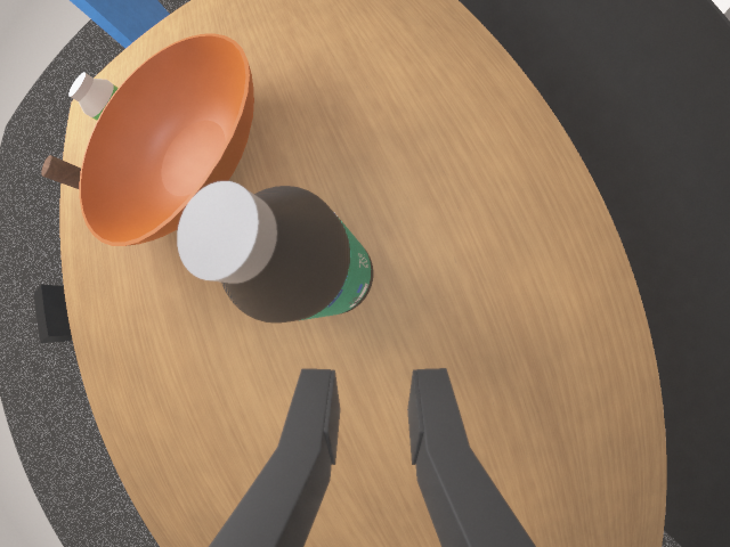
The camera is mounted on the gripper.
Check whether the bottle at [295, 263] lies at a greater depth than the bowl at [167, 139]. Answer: No.
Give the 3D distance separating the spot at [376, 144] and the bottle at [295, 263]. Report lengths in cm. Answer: 16.3
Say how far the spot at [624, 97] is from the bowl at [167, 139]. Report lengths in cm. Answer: 55.4
